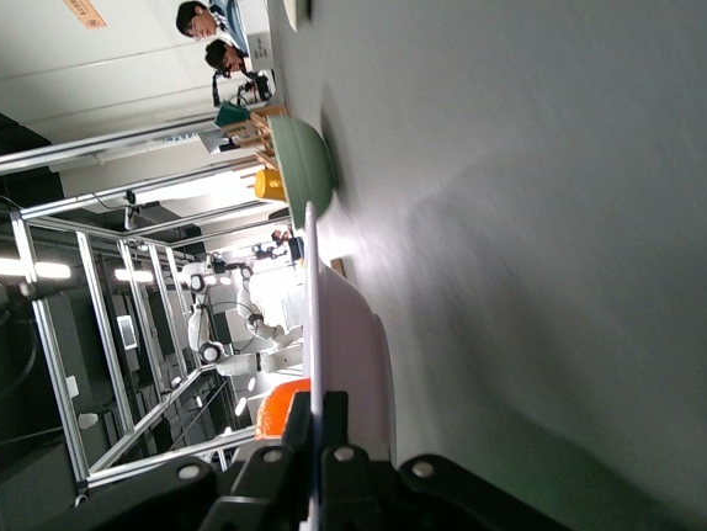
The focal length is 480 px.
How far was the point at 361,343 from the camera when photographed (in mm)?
183

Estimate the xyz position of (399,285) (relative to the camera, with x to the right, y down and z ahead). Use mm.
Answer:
(32, 13, 328)

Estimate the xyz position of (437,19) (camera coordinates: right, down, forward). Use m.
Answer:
(0.029, -0.083, 0.160)

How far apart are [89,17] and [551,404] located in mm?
4256

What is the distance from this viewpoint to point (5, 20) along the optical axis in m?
3.22

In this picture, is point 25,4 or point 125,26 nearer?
point 25,4

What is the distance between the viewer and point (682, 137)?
7.8 cm

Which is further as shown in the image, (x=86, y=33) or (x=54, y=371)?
(x=86, y=33)

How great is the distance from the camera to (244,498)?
0.10 metres

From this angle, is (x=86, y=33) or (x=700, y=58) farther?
(x=86, y=33)

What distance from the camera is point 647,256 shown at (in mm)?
93

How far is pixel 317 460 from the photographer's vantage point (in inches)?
5.38

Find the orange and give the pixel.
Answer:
[281,408]

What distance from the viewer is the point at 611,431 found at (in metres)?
0.12

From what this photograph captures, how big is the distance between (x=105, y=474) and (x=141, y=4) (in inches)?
126.54

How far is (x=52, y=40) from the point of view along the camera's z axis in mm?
3528

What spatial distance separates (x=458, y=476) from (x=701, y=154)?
0.261 feet

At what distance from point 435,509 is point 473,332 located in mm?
108
